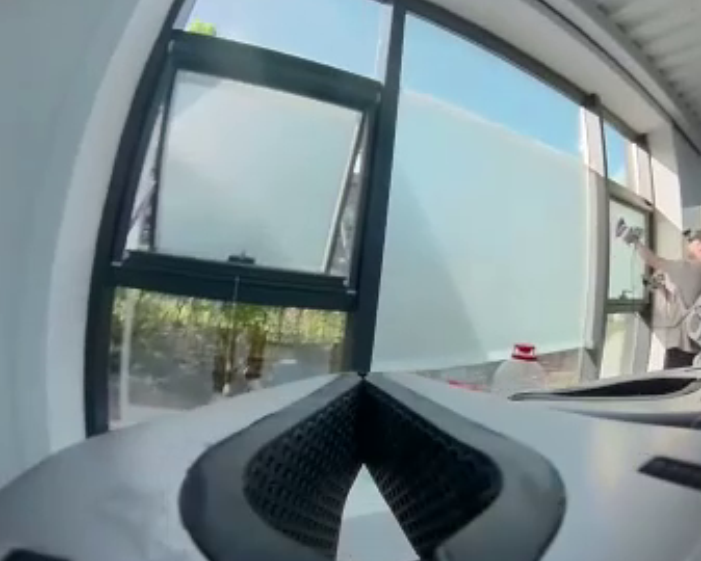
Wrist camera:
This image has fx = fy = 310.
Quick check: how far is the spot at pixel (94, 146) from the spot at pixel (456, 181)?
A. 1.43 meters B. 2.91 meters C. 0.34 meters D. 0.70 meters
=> A
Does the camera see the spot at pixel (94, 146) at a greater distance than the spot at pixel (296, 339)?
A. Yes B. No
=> B
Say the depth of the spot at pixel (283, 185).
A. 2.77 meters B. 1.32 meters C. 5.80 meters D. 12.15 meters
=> B
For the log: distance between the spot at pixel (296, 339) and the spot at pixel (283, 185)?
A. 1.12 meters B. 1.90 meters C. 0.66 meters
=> C
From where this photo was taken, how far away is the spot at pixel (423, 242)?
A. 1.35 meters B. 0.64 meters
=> A
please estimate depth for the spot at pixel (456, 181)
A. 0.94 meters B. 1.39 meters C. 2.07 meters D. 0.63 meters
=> B
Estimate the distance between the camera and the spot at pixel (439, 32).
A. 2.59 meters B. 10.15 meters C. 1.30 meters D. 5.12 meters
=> C
